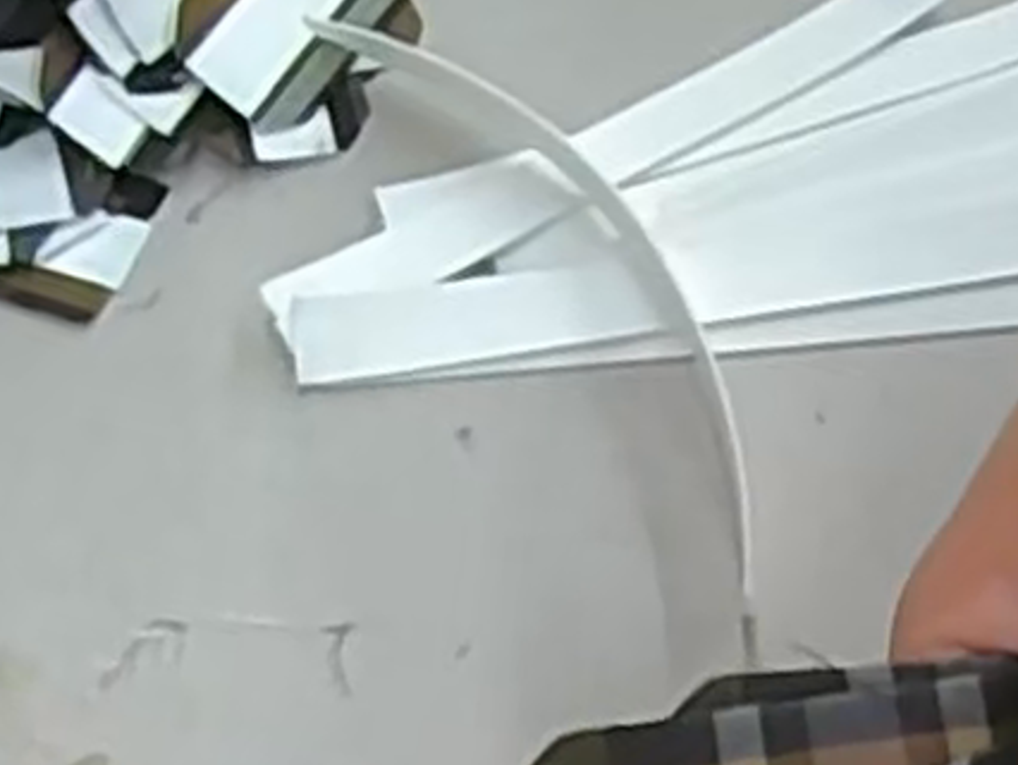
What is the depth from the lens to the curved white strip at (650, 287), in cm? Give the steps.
Edges: (313, 21), (760, 665)
Physical size across the view ~ 13.6 cm
Apparent size = sqrt((760 - 313)**2 + (665 - 21)**2) = 784 px
Focal length ~ 1830 px
Depth = focal length * physical size / apparent size = 1830 * 13.6 / 784 = 31.7 cm
